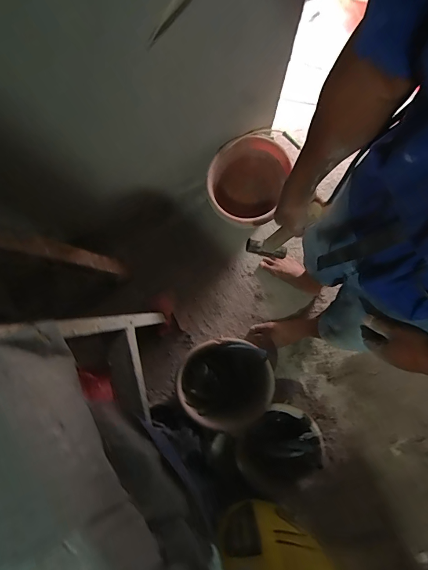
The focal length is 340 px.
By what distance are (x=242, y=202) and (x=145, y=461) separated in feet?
3.189

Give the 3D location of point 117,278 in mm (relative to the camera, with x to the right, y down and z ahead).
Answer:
(-337, -23, 1165)

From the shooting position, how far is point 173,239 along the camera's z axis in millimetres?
1235

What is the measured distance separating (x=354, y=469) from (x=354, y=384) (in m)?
0.269

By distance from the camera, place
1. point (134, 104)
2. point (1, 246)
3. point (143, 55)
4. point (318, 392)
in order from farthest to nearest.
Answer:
point (318, 392) > point (134, 104) > point (143, 55) > point (1, 246)

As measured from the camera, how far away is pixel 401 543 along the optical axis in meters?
1.099

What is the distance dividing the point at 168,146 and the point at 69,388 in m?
0.820

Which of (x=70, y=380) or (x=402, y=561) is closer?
(x=70, y=380)

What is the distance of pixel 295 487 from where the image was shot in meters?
1.069

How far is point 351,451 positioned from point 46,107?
1.324 m

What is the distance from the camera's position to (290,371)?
1.181m

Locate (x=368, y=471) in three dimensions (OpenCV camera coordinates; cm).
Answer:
(50.8, 61.6, 111.1)

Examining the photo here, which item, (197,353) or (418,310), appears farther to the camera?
(197,353)

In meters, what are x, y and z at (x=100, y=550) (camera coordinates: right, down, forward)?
(-0.102, 0.239, 0.302)

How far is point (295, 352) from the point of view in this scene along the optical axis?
1.189 m

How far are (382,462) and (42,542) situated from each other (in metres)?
1.151

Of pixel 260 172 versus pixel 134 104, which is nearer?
pixel 134 104

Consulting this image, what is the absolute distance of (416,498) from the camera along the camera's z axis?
1.115 meters

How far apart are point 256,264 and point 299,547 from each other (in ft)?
2.702

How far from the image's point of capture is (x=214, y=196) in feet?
3.594

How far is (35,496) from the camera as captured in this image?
1.024 feet

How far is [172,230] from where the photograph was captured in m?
1.222

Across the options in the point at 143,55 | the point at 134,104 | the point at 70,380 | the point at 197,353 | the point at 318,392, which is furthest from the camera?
the point at 318,392
